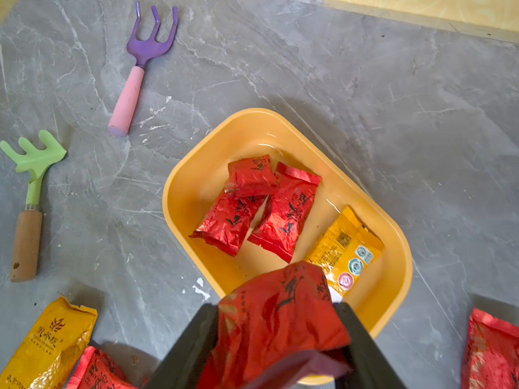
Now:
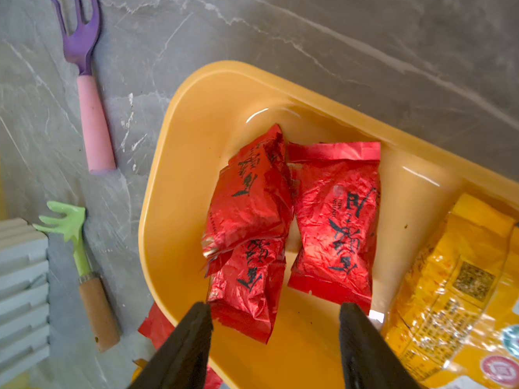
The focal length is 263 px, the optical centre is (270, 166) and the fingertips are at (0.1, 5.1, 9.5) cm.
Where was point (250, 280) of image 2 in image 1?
[235, 221]
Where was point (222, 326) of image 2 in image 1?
[206, 243]
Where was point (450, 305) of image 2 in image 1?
[332, 248]
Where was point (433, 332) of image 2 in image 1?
[324, 260]
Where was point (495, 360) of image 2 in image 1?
[344, 275]
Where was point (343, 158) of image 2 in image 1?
[302, 179]
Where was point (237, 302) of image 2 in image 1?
[218, 234]
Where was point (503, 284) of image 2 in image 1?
[353, 242]
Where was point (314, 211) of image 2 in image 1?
[282, 196]
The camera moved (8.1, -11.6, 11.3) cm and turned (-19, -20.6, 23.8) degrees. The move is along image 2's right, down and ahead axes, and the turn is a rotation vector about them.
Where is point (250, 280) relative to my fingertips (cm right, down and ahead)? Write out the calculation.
In image 1: (235, 221)
Lens distortion: small
Without the rotation = (235, 221) rotated by (19, 20.6, -23.8) degrees = (336, 124)
Disparity in y = 124 - 280 = -156 px
Pixels from centre = 124 - 166 = -42 px
Depth = (focal length · move down - pixels from centre · move ahead) / disparity = (263 · (-11.6) - (-42) · 11.3) / (-156) = (-3050.8 - (-474.6)) / (-156) = -2576.2 / (-156) = 16.5 cm
Right of the camera ≈ -1.2 cm
Down from the camera ≈ 6.7 cm
From the fingertips = (right, down, depth) - fingertips = (-1.2, 6.7, 16.5) - (0.1, 5.1, 9.5) = (-1.3, 1.6, 7.0) cm
Between the fingers? no
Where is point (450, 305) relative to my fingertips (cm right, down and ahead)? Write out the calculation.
In image 1: (332, 248)
Lens distortion: small
Without the rotation = (332, 248) rotated by (19, 20.6, -23.8) degrees = (455, 108)
Disparity in y = 108 - 305 = -197 px
Pixels from centre = 108 - 166 = -58 px
Depth = (focal length · move down - pixels from centre · move ahead) / disparity = (263 · (-11.6) - (-58) · 11.3) / (-197) = (-3050.8 - (-655.4)) / (-197) = -2395.4 / (-197) = 12.2 cm
Right of the camera ≈ 8.3 cm
Down from the camera ≈ 6.0 cm
From the fingertips = (right, down, depth) - fingertips = (8.3, 6.0, 12.2) - (0.1, 5.1, 9.5) = (8.2, 0.9, 2.7) cm
Between the fingers? no
